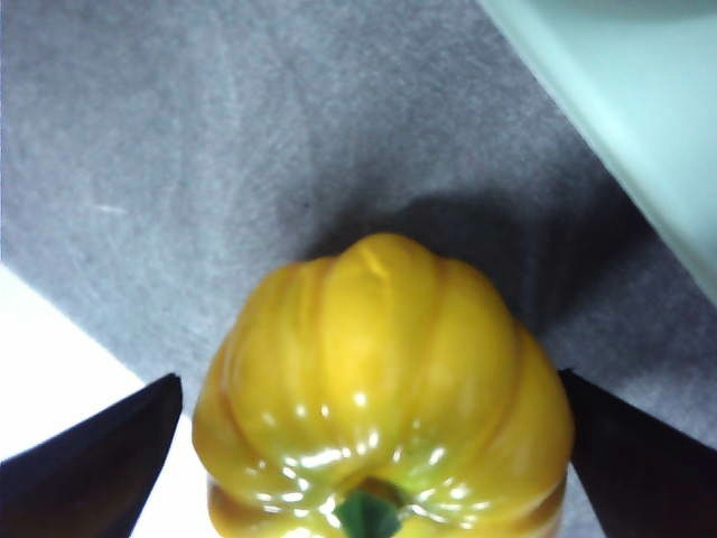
Operator: Checking: how far is the pumpkin seen at (381,380) from my camera right now (millimeters)?
Robot: 86 millimetres
Operator: Is the surface at (523,438) more than 44 millimetres from where the picture was taken?
Robot: yes
Operator: Give me the difference in range between the surface at (408,223) and the surface at (90,464), the first being farther. Use millimeters.
Robot: 37 millimetres
Operator: How far back from the lens is the surface at (45,111) (millimeters)?
Robot: 131 millimetres
Operator: The surface at (700,388) or the surface at (409,513), which one's closer?
Robot: the surface at (409,513)
Operator: Is distance camera to the surface at (305,232) smaller than 200 millimetres?
Robot: yes
Operator: dist the surface at (305,232) to the surface at (523,438) (millimeters)?
Robot: 73 millimetres
